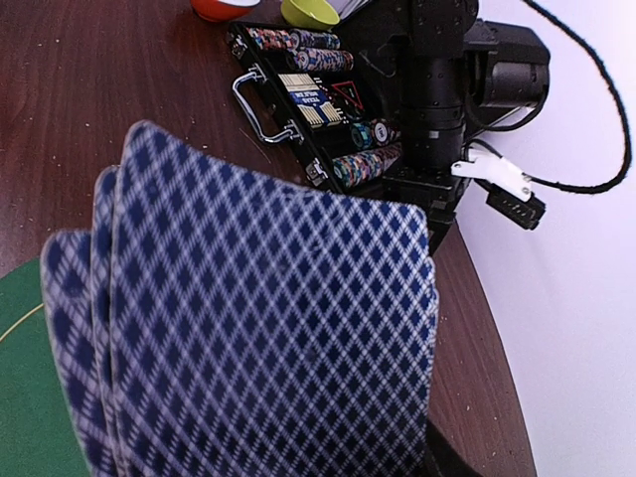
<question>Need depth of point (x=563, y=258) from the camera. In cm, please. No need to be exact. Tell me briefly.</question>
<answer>Along the camera's viewing axis, point (x=563, y=258) is 44 cm out.</answer>
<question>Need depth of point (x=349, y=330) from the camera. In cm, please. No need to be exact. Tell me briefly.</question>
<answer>Along the camera's viewing axis, point (x=349, y=330) is 6 cm out.</answer>
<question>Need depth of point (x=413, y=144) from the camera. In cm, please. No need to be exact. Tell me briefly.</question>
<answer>Along the camera's viewing axis, point (x=413, y=144) is 27 cm out.</answer>
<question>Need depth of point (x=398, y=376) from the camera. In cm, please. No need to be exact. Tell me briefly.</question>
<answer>Along the camera's viewing axis, point (x=398, y=376) is 6 cm out.</answer>
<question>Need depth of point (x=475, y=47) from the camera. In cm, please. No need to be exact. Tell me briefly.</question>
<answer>Along the camera's viewing axis, point (x=475, y=47) is 20 cm out.</answer>
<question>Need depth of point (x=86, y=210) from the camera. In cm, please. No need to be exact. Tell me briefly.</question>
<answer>Along the camera's viewing axis, point (x=86, y=210) is 24 cm out.</answer>
